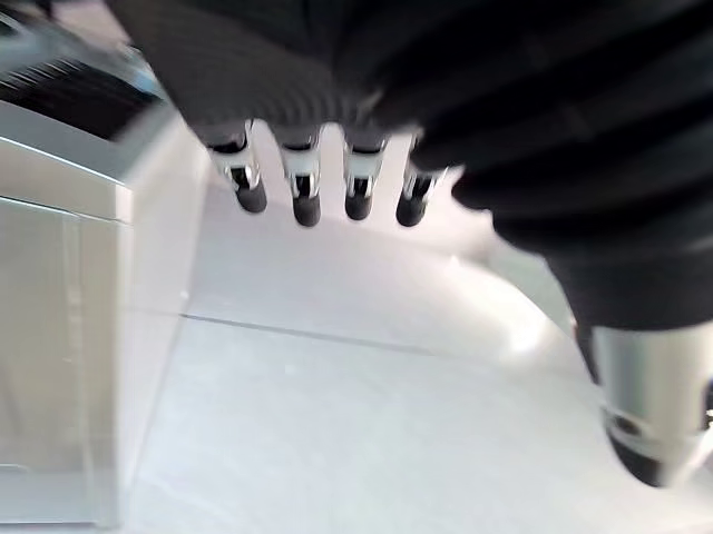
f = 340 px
range to the point at x=78, y=465 (centimeters):
30
camera range to the point at x=44, y=247 (centimeters):
19
range to the point at x=26, y=344 (centimeters):
22
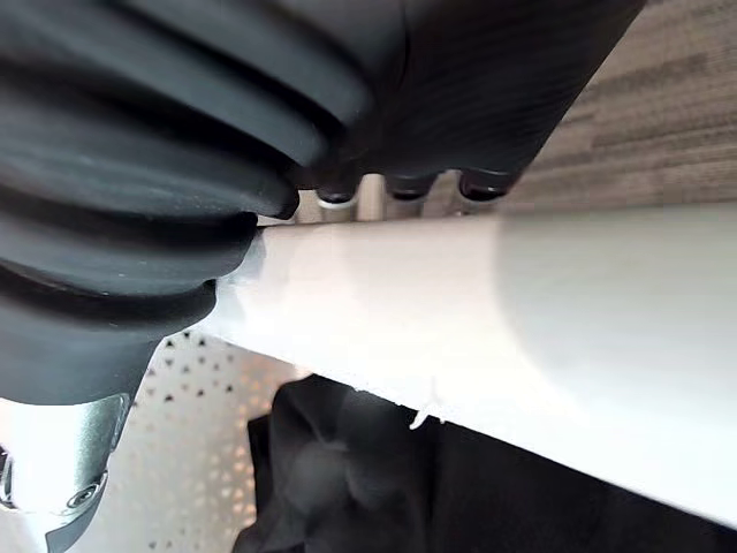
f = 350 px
range to the point at x=632, y=101 (centimeters):
45
camera range to the point at x=25, y=106 (centimeters):
3
range to the point at x=479, y=384 (centimeters):
4
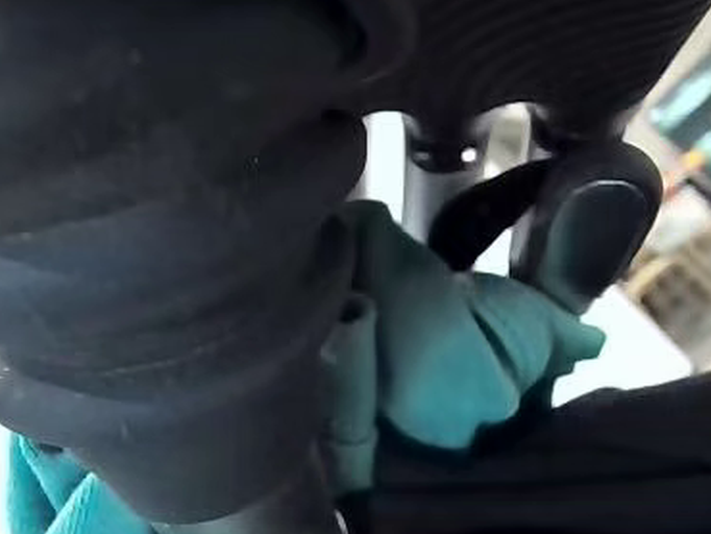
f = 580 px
range to the point at x=168, y=452 (centimeters):
6
camera range to the point at x=248, y=335 (centimeters):
6
range to the point at x=56, y=473 (centimeters):
9
